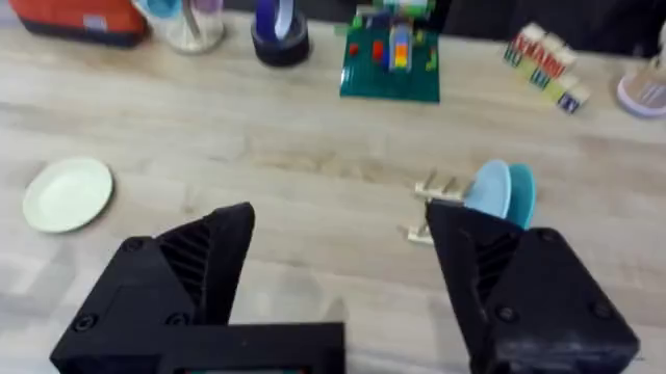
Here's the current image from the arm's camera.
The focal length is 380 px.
How distant is the green baseplate located at (387,86) from the teal plate located at (521,195)?
A: 89.0 inches B: 44.9 inches C: 11.4 inches D: 22.7 inches
-> C
How far are point (380,348) and point (81,138) from each other?
A: 20.6 inches B: 13.0 inches
-> A
The pale blue plate located at (487,190) — depth?
A: 28.7 inches B: 11.3 inches C: 18.0 inches
-> C
I'd like the distance from the camera to the teal plate located at (521,195).
A: 36.9 inches B: 24.6 inches C: 16.4 inches
-> C
Work out how far the green baseplate located at (387,86) is from the camera's viewpoint.
A: 24.3 inches B: 39.8 inches C: 14.9 inches D: 64.9 inches
-> A
For this image, determine the depth of point (380,348).
A: 37.7 inches B: 7.9 inches C: 17.3 inches
-> C
whether point (150,147) is farther from the viewer than point (133,56)
A: No B: Yes
-> A
